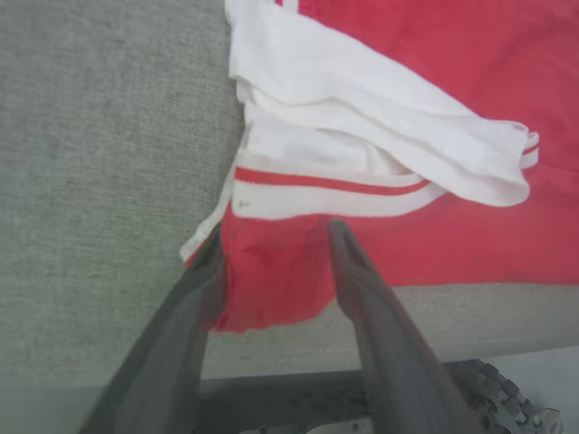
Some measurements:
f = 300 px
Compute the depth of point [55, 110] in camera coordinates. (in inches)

3.7 inches.

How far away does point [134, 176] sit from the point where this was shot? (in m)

0.110 meters.

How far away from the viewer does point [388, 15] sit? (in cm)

13.8 centimeters.

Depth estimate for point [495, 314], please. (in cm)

20.2 centimeters.

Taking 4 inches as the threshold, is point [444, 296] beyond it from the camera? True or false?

True.

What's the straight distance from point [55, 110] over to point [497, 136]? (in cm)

18.5 centimeters.

